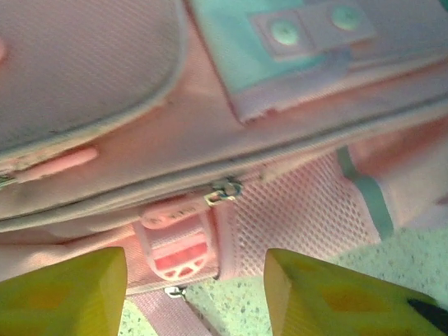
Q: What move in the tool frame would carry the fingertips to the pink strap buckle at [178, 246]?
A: left: 0.007 m / down: 0.031 m / forward: 0.040 m
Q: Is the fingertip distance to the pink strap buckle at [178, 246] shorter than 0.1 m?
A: yes
